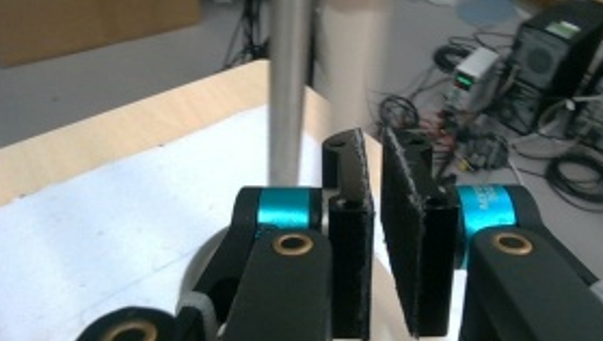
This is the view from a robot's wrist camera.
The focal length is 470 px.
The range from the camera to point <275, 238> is 2.8 inches.
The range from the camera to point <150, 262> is 14.9 inches.
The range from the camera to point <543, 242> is 2.7 inches.
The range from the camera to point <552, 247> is 2.7 inches.
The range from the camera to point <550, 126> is 59.2 inches.
